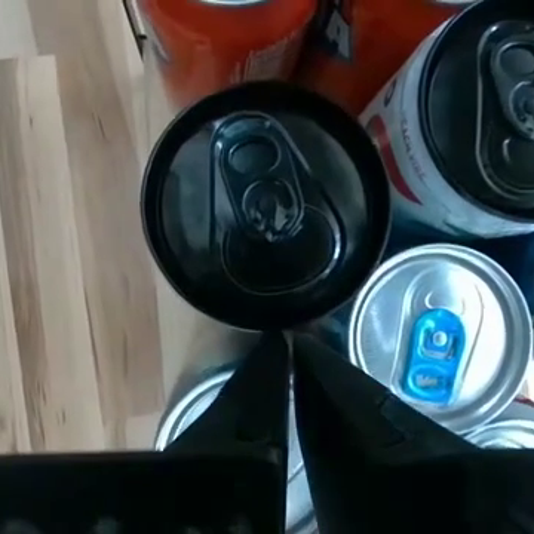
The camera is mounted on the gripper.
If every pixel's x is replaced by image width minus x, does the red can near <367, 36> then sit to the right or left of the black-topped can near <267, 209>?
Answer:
left
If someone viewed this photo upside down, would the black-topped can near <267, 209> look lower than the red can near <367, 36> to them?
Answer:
no
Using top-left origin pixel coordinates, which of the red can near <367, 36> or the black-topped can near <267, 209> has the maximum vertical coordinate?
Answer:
the black-topped can
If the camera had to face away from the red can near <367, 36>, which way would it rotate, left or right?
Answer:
left
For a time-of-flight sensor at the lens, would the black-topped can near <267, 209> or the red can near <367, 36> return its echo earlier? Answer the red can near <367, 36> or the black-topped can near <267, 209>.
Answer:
the black-topped can
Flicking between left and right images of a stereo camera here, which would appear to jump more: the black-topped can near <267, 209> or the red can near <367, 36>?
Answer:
the black-topped can
